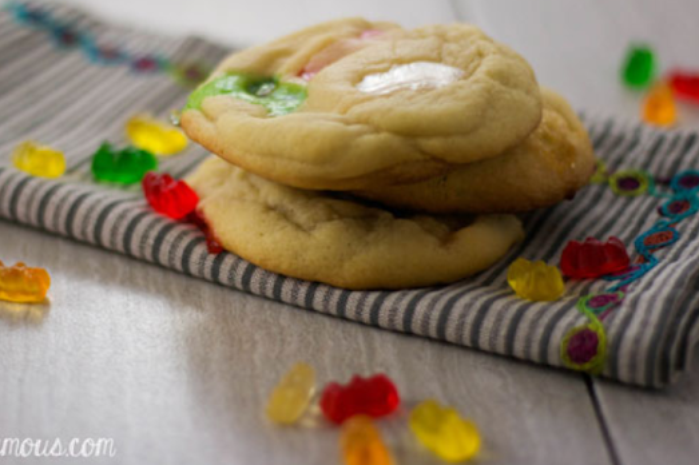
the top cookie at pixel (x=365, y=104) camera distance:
44.2 cm.
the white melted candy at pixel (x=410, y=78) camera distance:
45.4 cm.
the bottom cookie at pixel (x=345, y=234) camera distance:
44.8 cm.
